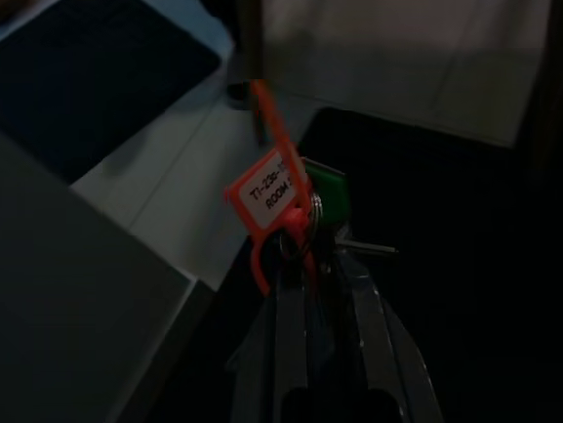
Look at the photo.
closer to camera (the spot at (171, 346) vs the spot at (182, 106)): the spot at (171, 346)
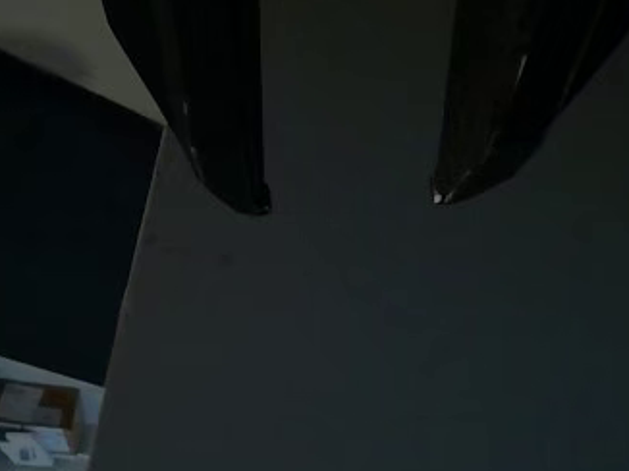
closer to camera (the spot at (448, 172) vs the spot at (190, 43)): the spot at (190, 43)
